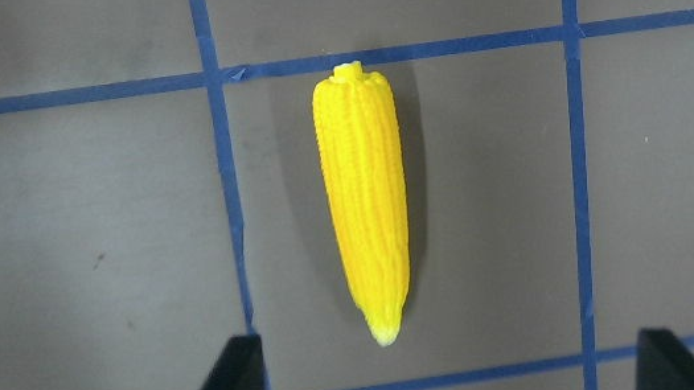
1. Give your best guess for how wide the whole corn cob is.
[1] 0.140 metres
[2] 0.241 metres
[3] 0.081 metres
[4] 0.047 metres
4
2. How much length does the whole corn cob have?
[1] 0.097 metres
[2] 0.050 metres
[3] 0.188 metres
3
